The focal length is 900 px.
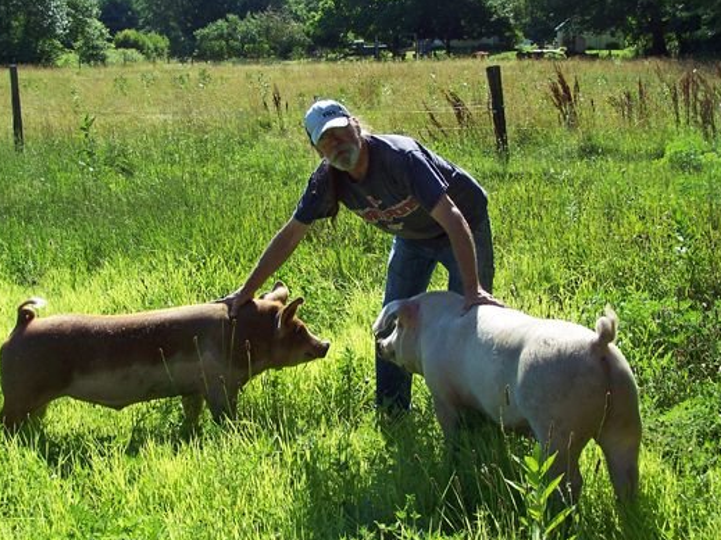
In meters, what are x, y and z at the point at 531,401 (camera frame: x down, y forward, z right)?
(0.52, 3.59, 0.68)

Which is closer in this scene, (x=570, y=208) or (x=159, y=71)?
(x=570, y=208)

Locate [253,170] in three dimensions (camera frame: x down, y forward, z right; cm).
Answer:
(-136, 1223, -145)

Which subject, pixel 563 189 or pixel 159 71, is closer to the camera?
pixel 563 189

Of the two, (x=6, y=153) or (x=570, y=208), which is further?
(x=6, y=153)

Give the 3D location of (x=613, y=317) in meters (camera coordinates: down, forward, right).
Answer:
(0.18, 3.38, 0.94)

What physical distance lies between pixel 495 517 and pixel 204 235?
5217 mm

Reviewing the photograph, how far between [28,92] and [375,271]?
20.8 metres

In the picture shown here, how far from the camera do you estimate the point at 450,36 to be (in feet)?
235

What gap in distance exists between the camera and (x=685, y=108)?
1340 cm

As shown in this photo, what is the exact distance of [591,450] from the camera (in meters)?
4.25

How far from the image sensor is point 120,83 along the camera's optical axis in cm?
2613

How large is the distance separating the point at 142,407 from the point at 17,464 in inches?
43.1

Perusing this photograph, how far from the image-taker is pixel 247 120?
15.7 metres

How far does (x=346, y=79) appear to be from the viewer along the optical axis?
72.8 feet

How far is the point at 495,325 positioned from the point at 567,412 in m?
0.59

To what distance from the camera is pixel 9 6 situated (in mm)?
56274

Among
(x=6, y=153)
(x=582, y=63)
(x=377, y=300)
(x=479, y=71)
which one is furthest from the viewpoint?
(x=582, y=63)

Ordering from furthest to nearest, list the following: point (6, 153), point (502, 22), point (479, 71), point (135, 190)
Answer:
point (502, 22) → point (479, 71) → point (6, 153) → point (135, 190)

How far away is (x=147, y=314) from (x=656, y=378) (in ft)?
9.39

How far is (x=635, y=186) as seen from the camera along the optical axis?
9.26m

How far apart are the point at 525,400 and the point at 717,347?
6.67 feet

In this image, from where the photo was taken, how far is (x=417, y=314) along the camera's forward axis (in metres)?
4.57
